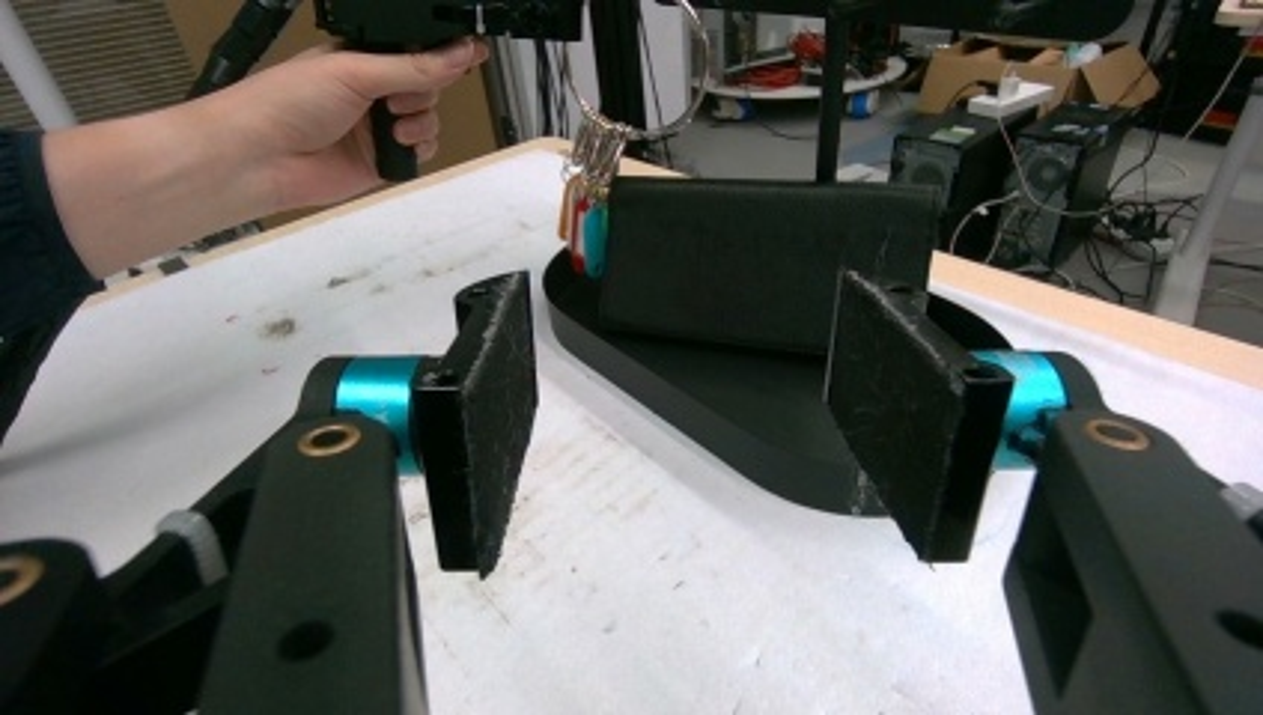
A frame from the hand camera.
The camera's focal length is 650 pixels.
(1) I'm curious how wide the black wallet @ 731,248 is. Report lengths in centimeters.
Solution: My estimate is 9cm.
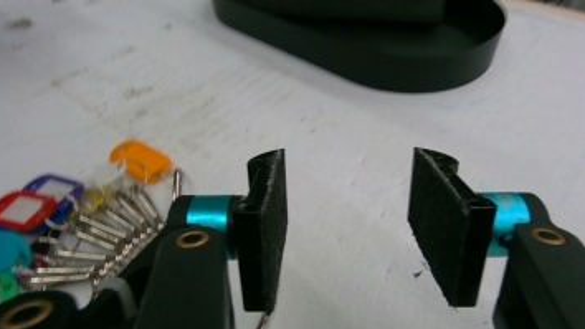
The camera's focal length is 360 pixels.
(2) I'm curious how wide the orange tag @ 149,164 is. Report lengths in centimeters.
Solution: My estimate is 2cm.
